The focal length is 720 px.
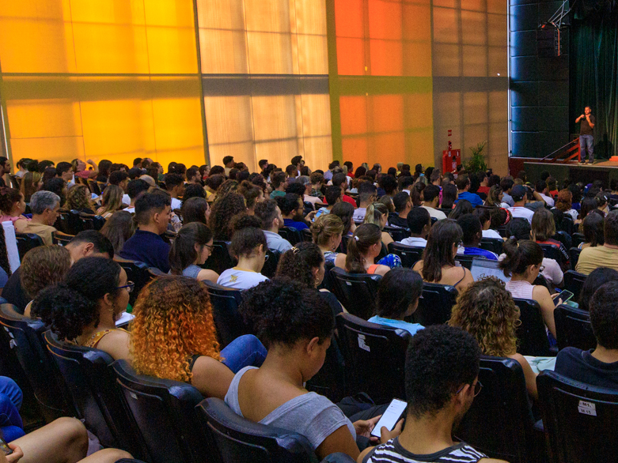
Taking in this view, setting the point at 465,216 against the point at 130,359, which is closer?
the point at 130,359

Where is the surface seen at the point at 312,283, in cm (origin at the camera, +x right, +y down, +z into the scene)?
(4, 24, 346)

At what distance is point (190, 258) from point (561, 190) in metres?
5.09

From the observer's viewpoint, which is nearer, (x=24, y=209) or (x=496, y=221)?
(x=496, y=221)

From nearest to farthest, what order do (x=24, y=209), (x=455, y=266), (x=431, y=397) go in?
(x=431, y=397), (x=455, y=266), (x=24, y=209)

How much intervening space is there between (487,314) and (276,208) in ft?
9.45

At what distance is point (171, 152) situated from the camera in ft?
42.6

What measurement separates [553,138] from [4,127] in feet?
40.2

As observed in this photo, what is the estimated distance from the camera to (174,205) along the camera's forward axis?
7754 mm

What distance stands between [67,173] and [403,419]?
8.51 metres

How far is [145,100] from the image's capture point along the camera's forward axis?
1259 centimetres

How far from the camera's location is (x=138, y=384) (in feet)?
8.38

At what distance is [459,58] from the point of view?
17.2 m

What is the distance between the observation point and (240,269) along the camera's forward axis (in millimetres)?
4239

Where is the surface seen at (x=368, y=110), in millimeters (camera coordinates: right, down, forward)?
(1371, -2631, 15601)

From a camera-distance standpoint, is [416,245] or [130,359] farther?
[416,245]

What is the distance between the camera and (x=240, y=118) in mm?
13658

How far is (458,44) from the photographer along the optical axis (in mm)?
17186

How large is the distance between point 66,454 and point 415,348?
1.44m

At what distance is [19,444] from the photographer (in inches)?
105

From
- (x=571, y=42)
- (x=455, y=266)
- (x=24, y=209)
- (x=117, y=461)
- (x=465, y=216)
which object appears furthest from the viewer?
(x=571, y=42)

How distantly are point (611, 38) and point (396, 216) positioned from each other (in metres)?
12.4

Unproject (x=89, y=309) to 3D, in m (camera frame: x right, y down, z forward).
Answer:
(-0.80, 0.30, 3.01)
